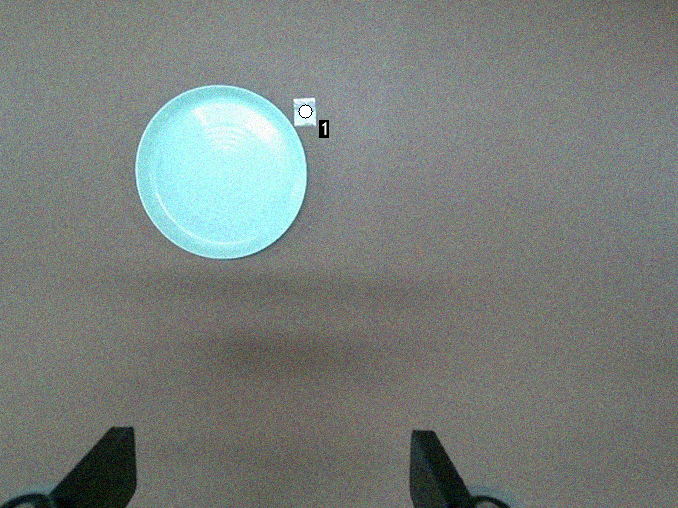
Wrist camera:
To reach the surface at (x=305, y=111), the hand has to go right.
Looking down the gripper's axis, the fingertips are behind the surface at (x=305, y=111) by 36 cm.
